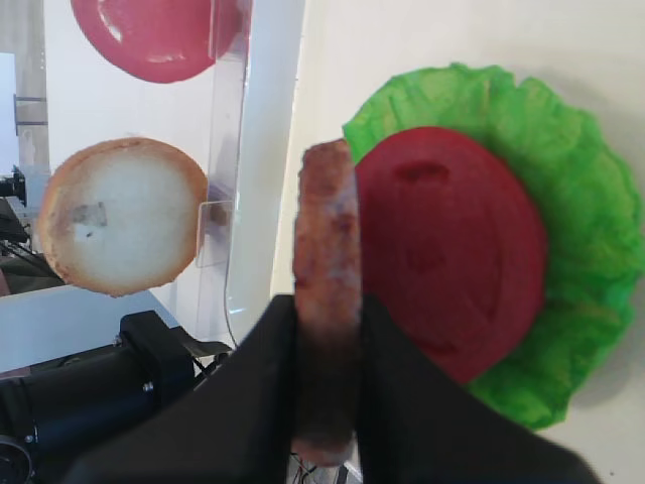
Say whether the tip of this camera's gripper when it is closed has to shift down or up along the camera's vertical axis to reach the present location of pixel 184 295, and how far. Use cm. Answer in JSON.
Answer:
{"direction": "down", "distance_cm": 2.9}

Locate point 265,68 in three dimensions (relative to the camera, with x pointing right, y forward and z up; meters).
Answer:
(-0.029, 0.237, 0.076)

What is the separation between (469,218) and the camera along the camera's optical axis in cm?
14.5

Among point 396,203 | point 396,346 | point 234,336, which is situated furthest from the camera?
point 234,336

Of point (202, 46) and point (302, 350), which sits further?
point (202, 46)

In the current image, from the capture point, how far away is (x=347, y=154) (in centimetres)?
11.8

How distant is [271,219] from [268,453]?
0.21 metres

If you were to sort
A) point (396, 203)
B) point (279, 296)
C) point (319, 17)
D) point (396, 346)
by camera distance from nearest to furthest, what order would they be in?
point (396, 346), point (279, 296), point (396, 203), point (319, 17)

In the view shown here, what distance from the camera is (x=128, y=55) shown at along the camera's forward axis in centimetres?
24.1

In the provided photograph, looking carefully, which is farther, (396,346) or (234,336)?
(234,336)

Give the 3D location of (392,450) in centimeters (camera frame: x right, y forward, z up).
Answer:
(0.9, 6.4, -2.9)

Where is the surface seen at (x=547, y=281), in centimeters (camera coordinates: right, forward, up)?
(6.2, 13.8, -1.5)

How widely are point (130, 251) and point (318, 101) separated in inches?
5.60

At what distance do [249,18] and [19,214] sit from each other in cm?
111.1

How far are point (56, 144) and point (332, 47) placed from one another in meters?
0.50

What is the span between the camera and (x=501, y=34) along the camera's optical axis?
16.3 cm

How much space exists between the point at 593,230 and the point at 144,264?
24.3cm

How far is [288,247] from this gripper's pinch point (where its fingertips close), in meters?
0.15

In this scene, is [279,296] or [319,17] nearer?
[279,296]

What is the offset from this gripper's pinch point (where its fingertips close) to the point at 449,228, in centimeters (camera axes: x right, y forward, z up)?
(3.8, 2.7, 2.5)

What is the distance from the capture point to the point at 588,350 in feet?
0.43

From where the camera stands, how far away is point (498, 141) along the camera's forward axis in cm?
14.6

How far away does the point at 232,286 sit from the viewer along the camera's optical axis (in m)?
0.28

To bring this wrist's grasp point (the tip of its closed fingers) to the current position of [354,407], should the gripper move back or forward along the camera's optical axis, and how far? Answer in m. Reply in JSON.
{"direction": "back", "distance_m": 0.018}

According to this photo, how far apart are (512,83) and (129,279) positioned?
0.779ft

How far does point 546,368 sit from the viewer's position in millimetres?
140

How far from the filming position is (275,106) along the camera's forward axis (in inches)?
9.67
